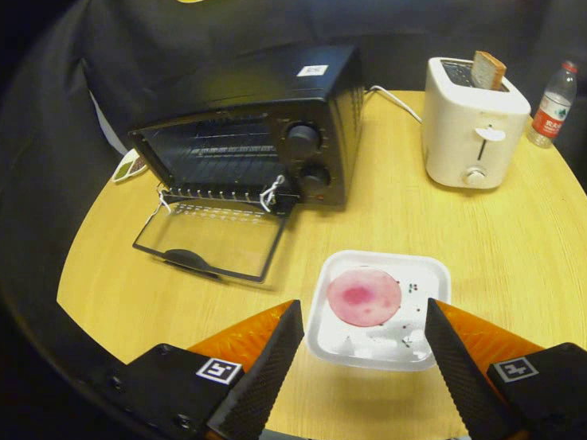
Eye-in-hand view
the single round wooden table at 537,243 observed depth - 22.0 cm
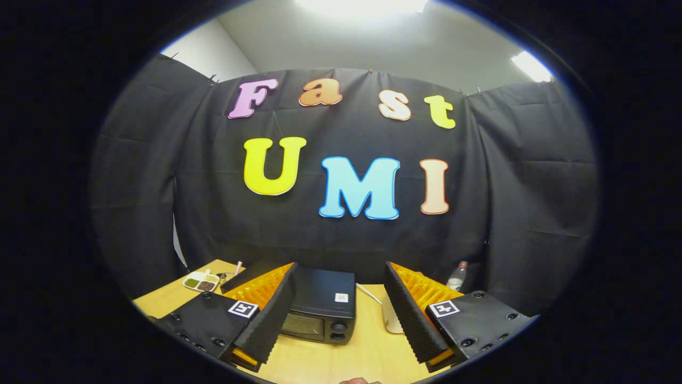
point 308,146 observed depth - 69.3 cm
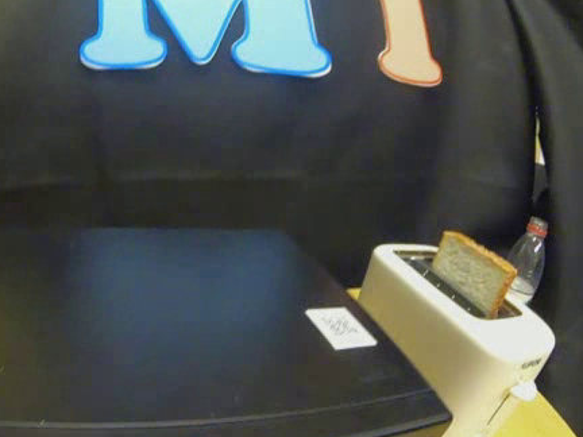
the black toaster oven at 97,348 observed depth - 16.9 cm
